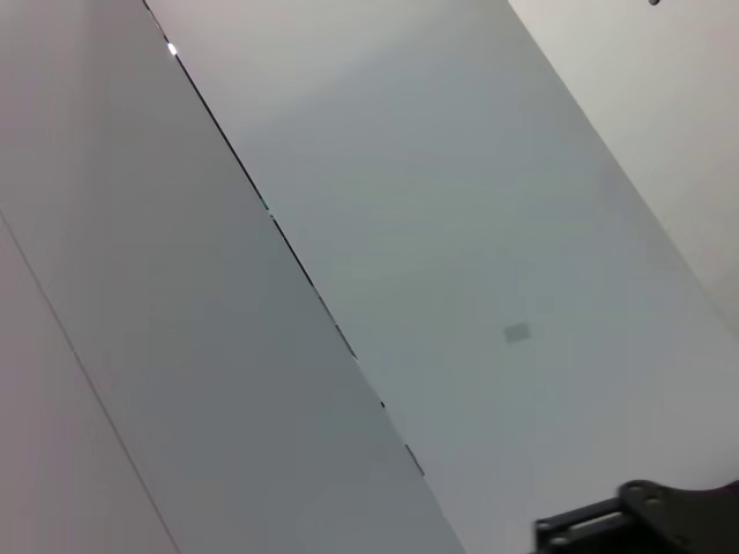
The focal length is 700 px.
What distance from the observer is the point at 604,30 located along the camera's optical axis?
0.811 metres

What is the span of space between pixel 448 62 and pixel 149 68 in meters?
0.372

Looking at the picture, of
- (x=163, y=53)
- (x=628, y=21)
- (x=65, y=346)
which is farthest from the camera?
(x=163, y=53)

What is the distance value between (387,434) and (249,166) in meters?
0.396

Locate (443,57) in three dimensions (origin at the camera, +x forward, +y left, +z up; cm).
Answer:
(86.2, -10.0, 27.3)

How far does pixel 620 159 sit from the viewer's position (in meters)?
0.817

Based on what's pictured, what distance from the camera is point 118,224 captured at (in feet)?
2.279

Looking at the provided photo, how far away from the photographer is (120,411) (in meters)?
0.575

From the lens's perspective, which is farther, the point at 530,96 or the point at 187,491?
the point at 530,96

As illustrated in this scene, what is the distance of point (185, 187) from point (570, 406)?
0.525 metres

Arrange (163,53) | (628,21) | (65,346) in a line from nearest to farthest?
(65,346) → (628,21) → (163,53)

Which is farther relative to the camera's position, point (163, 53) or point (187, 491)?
point (163, 53)

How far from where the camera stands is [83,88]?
760 mm

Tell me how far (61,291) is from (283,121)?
423 millimetres

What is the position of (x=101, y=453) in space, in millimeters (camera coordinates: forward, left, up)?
(537, 197, -131)

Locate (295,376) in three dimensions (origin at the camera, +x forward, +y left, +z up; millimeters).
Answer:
(804, 76, -111)

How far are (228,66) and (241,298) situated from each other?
1.107 ft

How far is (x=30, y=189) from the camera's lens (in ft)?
2.051

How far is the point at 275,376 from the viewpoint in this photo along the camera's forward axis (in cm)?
77.5

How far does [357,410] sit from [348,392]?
24 millimetres

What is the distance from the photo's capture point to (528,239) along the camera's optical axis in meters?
0.851

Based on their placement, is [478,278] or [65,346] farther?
[478,278]

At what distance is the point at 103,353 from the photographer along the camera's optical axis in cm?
59.4
